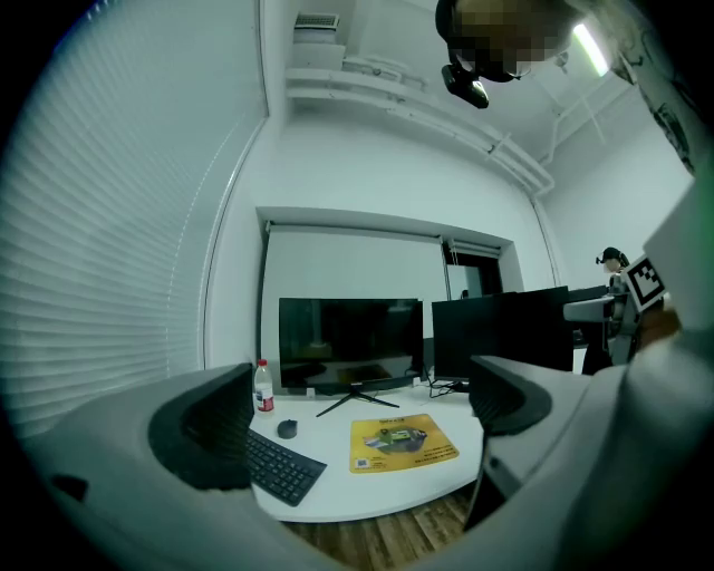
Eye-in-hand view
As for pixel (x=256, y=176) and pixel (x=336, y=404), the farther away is pixel (x=256, y=176).
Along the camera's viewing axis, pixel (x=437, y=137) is 53.8 inches out.
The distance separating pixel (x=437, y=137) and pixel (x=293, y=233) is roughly 71.2 inches.
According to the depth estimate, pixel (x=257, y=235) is 34.9 inches from the camera.
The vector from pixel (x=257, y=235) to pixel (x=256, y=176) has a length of 13.5 inches.
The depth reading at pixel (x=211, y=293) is 19.9 inches.
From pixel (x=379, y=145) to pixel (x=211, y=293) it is 59.4 inches.
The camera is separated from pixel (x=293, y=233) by 39.1 inches.
